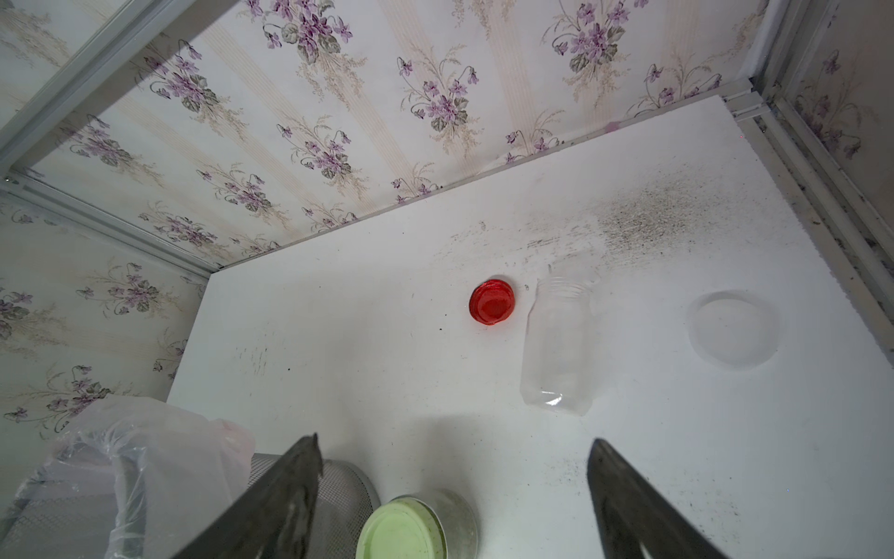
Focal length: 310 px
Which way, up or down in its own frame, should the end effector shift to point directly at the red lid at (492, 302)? Down.
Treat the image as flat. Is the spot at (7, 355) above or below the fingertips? Above.
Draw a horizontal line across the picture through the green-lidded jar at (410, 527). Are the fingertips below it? No.
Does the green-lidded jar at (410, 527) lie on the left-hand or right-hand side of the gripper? Left.
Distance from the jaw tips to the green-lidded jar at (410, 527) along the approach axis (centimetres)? 9 cm.
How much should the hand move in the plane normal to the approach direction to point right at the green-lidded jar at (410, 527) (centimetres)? 4 cm to the left, 22 cm down.
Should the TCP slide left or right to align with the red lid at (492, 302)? Right.
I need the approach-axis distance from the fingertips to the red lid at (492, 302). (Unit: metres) 0.32 m.
